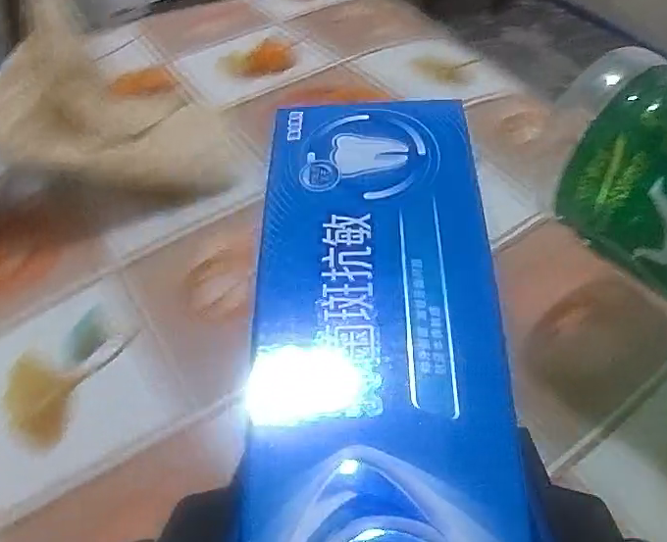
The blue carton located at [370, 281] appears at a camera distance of 10.8cm.
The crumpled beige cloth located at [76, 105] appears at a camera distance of 28.9cm.
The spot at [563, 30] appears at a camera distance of 149.0cm.
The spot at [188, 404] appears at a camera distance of 22.9cm.
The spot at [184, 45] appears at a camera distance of 44.6cm.
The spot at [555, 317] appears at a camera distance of 24.7cm.
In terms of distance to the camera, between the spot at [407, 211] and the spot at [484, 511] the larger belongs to the spot at [407, 211].
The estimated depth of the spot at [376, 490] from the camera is 8.5cm.
